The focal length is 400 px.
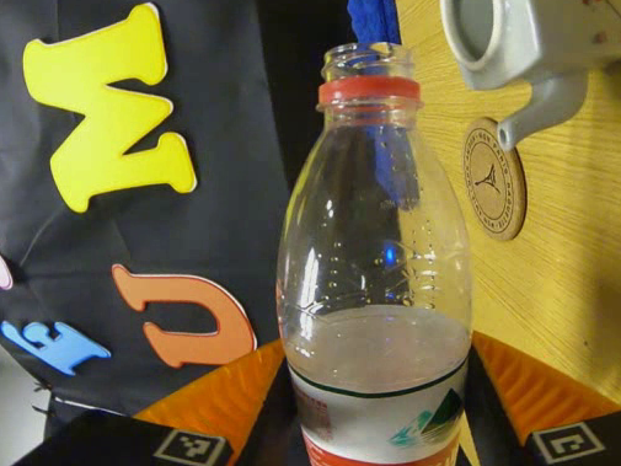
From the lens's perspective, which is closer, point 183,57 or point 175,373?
point 183,57

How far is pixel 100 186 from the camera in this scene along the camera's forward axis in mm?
633

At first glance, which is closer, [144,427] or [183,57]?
[144,427]

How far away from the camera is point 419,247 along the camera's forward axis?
0.097 m

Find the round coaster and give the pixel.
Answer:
(494, 177)

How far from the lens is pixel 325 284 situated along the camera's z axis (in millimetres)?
100

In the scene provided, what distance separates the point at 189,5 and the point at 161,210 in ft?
1.270

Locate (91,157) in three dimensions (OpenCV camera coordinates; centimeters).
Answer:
(-39.8, -13.1, 60.8)

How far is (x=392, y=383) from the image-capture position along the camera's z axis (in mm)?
97

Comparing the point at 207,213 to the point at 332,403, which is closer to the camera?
the point at 332,403

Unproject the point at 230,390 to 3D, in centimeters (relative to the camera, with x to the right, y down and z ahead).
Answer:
(-2.6, 5.5, 10.9)

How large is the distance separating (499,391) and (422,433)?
2.7cm

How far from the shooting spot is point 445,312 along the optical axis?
0.101 metres

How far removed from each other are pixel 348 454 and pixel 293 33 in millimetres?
573

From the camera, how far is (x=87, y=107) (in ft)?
1.847

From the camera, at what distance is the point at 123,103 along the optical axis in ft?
1.835

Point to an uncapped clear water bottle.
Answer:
[373,282]

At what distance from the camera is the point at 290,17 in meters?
0.492

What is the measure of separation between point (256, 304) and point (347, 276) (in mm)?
637
